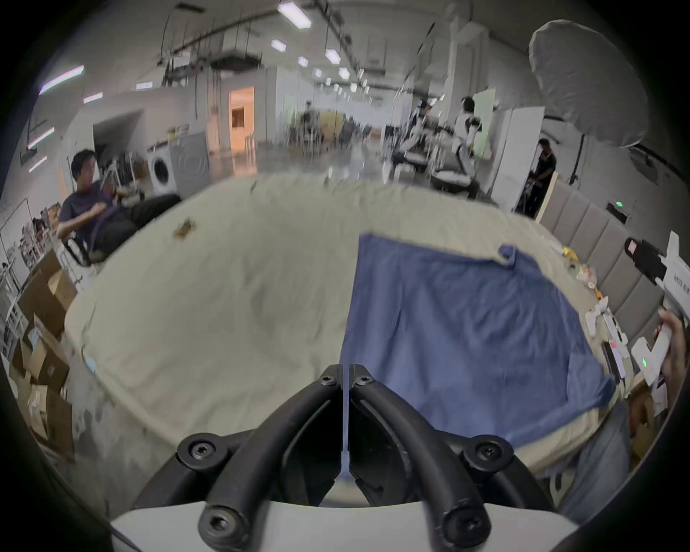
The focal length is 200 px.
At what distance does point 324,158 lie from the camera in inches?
158.89

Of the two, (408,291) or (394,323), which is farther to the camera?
(408,291)

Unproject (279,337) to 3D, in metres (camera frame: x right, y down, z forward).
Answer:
(-0.095, 0.087, 0.278)

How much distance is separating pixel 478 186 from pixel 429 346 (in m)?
3.08

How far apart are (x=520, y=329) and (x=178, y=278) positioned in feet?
2.38

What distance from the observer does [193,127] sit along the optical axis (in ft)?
13.59

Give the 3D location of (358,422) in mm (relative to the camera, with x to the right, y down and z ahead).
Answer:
(6, 66, 78)

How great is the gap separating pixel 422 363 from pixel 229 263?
407 mm

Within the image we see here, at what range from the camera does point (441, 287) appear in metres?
0.39

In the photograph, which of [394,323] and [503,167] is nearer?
[394,323]

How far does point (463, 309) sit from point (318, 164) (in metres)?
3.99

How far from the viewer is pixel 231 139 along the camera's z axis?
514.0 centimetres

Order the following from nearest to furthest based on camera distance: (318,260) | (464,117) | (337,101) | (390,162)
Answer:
(318,260) → (464,117) → (390,162) → (337,101)

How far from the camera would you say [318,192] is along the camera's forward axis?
75.6 centimetres

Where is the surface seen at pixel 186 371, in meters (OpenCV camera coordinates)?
(-0.224, 0.132, 0.211)

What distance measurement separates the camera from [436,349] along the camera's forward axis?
0.905 feet

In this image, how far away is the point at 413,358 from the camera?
0.26 meters

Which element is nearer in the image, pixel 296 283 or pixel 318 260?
pixel 296 283

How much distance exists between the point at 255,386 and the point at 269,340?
0.07 meters

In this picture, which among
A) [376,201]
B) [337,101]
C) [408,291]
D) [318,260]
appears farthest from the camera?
[337,101]

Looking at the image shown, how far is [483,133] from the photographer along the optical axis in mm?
2480

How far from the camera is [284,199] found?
0.68 meters

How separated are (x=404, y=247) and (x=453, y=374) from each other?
31.7 centimetres
